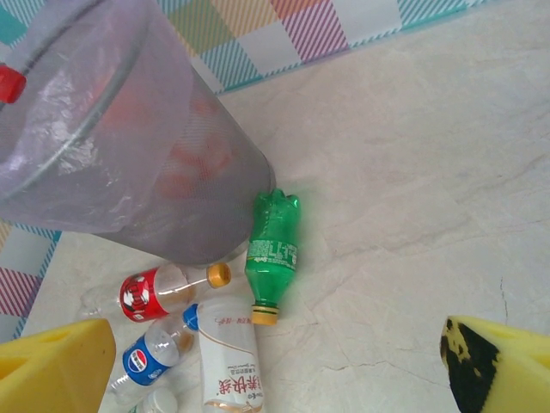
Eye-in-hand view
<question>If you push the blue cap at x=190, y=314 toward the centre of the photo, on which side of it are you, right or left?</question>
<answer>left</answer>
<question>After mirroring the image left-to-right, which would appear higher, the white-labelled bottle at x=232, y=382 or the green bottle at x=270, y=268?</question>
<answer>the green bottle</answer>
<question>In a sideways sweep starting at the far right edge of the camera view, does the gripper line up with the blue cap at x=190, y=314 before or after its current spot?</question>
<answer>after</answer>
